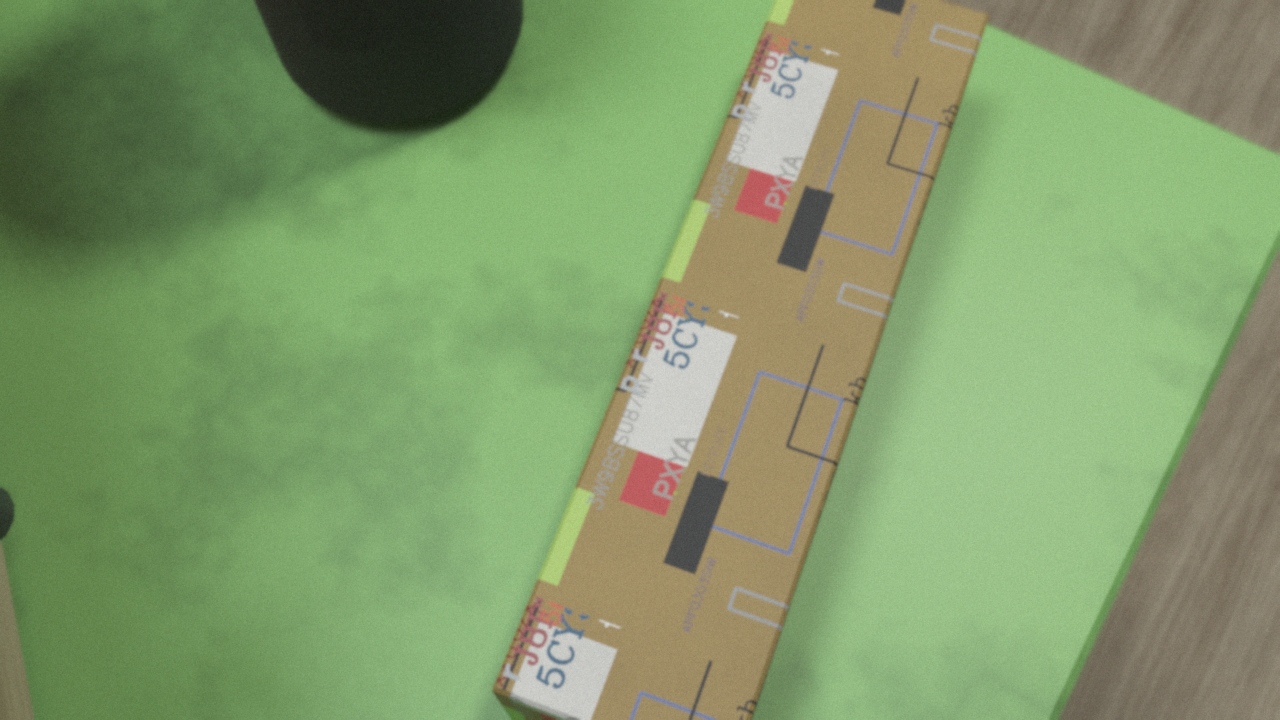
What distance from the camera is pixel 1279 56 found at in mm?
1241

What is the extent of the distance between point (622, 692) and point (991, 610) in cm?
8.7

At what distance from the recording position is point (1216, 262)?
33.1cm

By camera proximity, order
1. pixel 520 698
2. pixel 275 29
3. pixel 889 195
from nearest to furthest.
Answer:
pixel 520 698 < pixel 889 195 < pixel 275 29

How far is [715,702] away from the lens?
0.258m

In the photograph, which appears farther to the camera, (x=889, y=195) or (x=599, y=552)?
(x=889, y=195)

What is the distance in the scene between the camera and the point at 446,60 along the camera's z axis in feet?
1.077

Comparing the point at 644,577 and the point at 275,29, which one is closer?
the point at 644,577

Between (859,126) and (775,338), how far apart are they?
0.052 metres

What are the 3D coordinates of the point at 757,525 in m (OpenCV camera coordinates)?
(0.022, 0.031, 0.271)

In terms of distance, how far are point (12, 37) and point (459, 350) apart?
0.146 meters

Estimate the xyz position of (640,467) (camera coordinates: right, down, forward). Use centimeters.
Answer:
(0.0, 2.1, 27.6)

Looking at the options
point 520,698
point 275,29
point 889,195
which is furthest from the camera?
point 275,29

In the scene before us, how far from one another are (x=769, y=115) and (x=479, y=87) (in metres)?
0.078

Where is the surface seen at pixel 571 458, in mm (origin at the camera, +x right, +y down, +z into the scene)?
(-15, 22, 316)

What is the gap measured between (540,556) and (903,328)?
0.316ft

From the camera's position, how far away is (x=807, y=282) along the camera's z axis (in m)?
0.290

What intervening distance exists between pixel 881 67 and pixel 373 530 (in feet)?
0.486

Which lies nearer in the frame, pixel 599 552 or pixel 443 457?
pixel 599 552

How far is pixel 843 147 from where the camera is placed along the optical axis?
302mm

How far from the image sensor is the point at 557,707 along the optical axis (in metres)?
0.259

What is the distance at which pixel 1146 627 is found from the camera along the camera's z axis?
105.3 centimetres

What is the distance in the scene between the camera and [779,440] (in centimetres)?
27.7
